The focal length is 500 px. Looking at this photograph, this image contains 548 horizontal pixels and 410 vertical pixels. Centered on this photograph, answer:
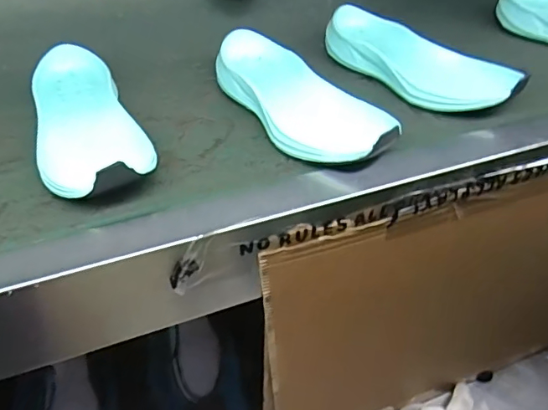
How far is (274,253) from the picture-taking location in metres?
0.40

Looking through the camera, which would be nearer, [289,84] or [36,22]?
[289,84]

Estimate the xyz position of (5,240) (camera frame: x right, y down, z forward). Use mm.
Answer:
(-197, 26, 367)

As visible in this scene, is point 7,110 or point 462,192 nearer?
point 462,192

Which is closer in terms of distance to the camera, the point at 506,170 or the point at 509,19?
the point at 506,170

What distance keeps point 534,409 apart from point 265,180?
536 millimetres

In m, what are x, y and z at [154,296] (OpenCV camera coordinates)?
(-0.150, 0.116, 0.629)

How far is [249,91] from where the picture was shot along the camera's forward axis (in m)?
0.47

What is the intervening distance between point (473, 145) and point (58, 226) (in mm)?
349

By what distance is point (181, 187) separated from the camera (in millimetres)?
411

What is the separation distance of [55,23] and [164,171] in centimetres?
35.2

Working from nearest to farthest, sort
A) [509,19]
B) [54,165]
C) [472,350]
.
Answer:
[54,165], [509,19], [472,350]

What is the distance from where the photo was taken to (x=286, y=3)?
692 mm

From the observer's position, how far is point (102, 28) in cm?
64.1

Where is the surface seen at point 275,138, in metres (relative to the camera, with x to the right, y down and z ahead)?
(0.001, -0.059, 0.441)

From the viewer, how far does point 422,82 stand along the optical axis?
0.49m

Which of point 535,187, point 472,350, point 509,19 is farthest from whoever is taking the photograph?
point 472,350

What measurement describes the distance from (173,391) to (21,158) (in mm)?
441

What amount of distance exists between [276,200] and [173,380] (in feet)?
1.51

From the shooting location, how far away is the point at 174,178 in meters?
0.42

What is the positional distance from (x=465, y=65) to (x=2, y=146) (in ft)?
1.42

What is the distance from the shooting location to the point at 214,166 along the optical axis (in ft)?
1.41

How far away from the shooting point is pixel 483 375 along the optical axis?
0.71 meters
